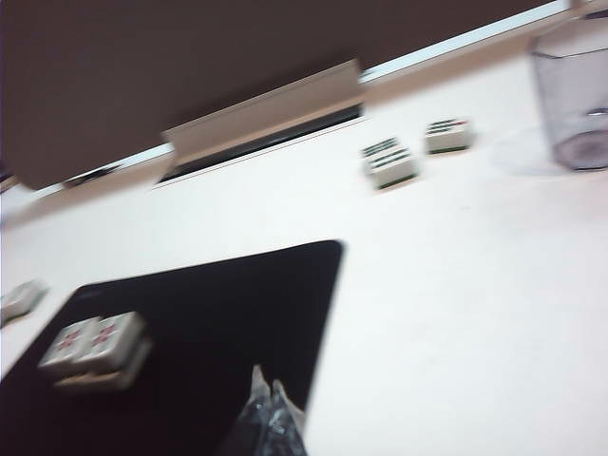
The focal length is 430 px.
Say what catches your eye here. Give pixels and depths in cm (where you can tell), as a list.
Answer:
- clear cup (576,94)
- mat (237,304): 39.5 cm

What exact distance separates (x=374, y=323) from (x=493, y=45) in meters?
0.526

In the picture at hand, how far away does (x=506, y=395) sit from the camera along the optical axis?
0.240 m

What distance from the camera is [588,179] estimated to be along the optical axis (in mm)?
348

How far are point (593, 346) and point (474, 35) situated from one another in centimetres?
57.3

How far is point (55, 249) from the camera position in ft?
2.287

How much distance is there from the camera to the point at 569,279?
11.09 inches

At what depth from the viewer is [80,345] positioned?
361 millimetres

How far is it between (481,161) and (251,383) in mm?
296

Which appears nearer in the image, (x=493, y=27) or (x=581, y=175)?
(x=581, y=175)

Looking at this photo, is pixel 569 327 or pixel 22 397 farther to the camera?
pixel 22 397

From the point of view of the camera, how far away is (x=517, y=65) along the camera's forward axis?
564mm

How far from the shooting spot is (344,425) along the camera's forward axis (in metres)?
0.264

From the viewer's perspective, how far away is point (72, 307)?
0.516 m

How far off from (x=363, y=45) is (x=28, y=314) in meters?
0.618

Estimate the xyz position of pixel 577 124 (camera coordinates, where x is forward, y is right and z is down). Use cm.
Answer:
(33.3, 20.6, -7.8)

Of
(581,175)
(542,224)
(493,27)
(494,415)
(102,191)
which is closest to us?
(494,415)

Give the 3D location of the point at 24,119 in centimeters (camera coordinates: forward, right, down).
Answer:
(85.7, -56.4, -21.3)
